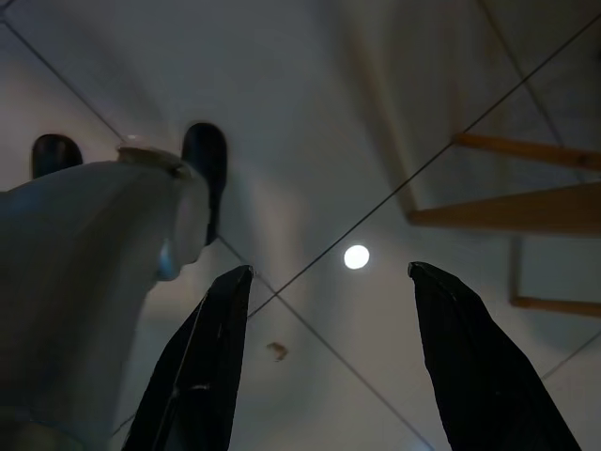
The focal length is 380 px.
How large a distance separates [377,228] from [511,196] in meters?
0.312

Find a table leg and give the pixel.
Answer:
(527, 210)

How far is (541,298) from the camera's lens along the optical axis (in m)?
0.823

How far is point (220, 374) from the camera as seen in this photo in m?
0.073

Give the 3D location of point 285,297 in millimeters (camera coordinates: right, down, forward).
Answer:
(-29, 143, 707)

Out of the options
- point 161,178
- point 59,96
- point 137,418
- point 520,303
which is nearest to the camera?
point 137,418

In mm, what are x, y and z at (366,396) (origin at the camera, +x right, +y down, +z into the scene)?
(135, 361, 781)

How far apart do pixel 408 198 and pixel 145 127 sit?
47.8 cm

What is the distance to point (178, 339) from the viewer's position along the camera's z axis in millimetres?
78

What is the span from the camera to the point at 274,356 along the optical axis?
2.373ft

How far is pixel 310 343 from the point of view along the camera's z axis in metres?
0.734

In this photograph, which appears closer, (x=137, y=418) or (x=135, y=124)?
(x=137, y=418)

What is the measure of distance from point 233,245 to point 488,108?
0.556m

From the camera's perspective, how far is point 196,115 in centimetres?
62.8

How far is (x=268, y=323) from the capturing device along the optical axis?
0.709 m

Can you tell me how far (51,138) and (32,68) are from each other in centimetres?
10.7

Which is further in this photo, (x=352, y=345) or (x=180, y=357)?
(x=352, y=345)

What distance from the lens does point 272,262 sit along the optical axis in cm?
68.9
